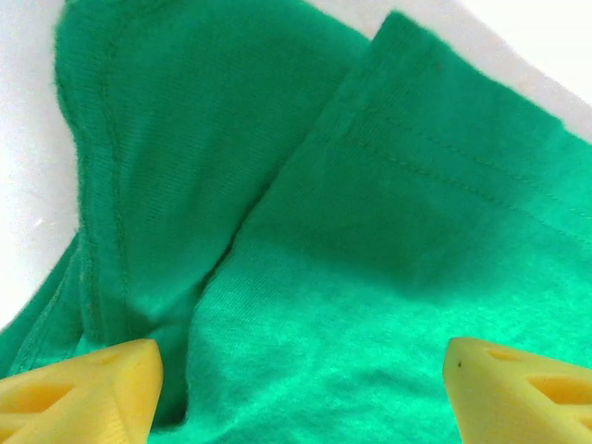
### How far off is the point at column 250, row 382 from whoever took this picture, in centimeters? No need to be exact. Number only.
11

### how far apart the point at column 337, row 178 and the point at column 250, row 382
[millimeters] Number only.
66

